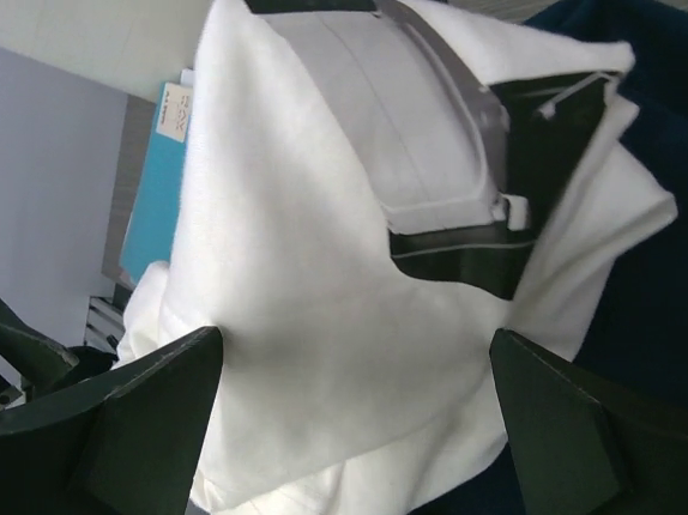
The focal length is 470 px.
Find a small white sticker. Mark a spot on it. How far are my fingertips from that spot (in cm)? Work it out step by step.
Where the fingertips would meet: pixel (353, 343), depth ≈ 14.9 cm
Small white sticker: pixel (177, 96), depth ≈ 52.8 cm
Forward = object depth − fingertip depth = 52.8 − 14.9 = 37.9 cm
Right of the fingertips ≈ -20.6 cm
Down from the fingertips ≈ -23.4 cm
Total distance = √(forward² + right² + down²) = √(37.9² + (-20.6)² + (-23.4)²) = 49.1 cm
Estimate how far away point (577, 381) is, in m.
0.099
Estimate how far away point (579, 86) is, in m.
0.117
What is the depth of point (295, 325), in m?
0.141
